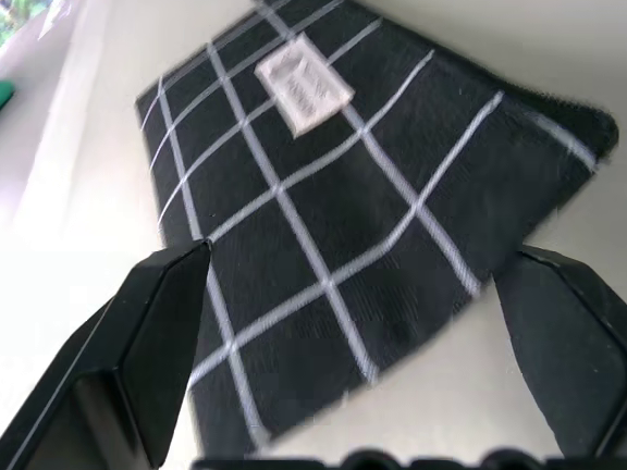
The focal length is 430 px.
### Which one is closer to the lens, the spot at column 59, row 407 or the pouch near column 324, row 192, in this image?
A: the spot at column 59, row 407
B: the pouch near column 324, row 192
A

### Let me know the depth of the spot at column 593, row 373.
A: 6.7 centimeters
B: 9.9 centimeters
A

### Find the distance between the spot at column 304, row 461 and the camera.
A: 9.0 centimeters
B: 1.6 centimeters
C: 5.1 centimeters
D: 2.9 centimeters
C

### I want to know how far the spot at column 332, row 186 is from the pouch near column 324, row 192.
0.3 centimeters

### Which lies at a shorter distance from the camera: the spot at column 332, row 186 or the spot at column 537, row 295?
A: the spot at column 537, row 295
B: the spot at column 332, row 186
A

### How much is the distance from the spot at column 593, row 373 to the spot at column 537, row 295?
1.8 centimeters

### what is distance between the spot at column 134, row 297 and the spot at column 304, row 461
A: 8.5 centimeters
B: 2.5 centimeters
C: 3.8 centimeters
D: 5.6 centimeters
C

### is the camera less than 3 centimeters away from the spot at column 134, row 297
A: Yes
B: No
B

